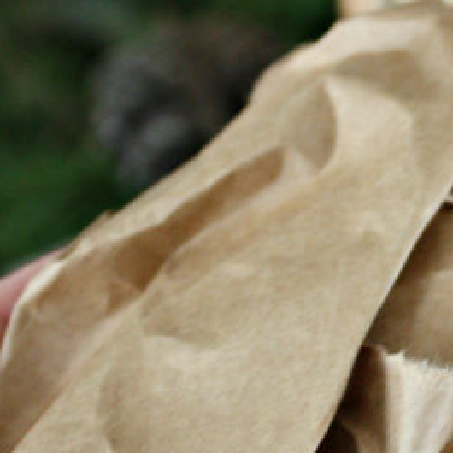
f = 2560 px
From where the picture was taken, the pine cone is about 79 cm away.
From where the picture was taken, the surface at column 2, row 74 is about 90 cm away.
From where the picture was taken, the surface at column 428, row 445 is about 37 cm away.
